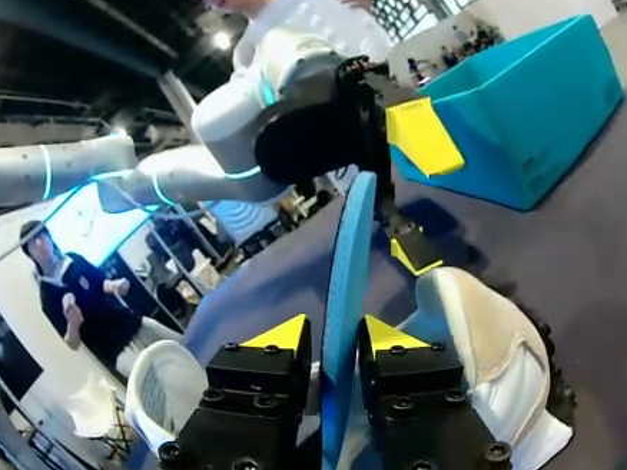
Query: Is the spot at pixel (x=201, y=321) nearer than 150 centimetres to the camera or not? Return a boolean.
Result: true
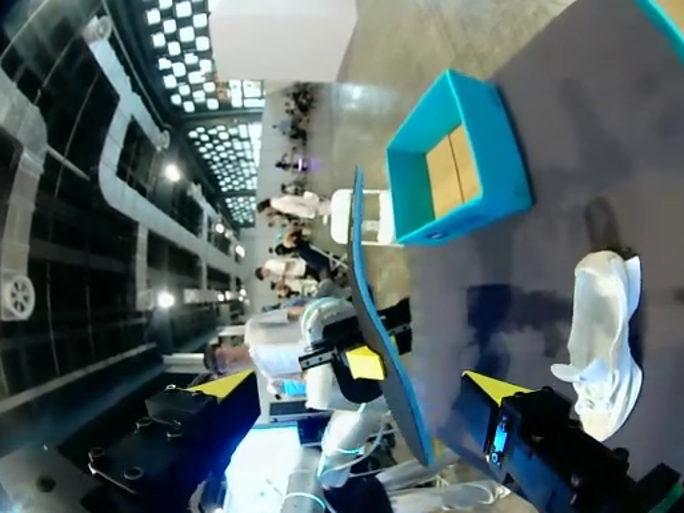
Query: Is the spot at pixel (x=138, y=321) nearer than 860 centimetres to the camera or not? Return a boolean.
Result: true
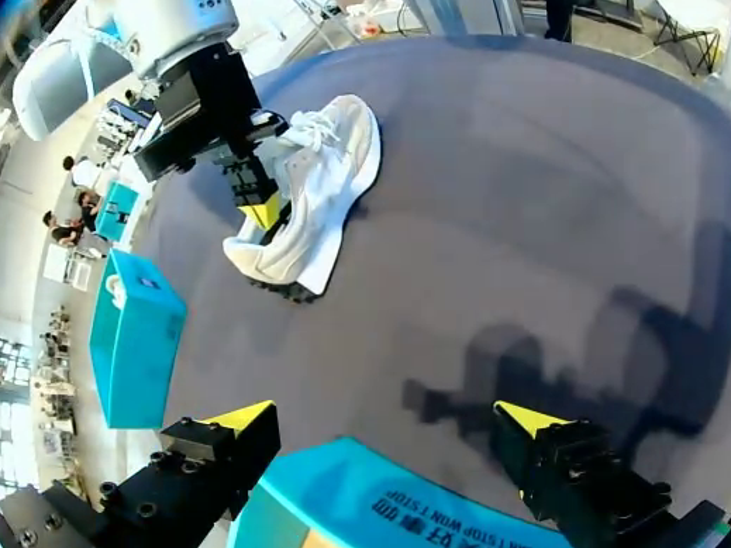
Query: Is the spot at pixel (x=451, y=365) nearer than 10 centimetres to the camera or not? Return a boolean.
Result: false
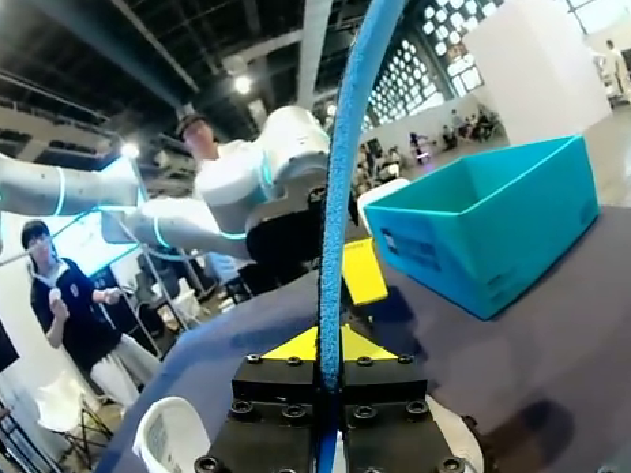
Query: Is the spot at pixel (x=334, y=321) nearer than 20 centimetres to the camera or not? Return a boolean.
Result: true
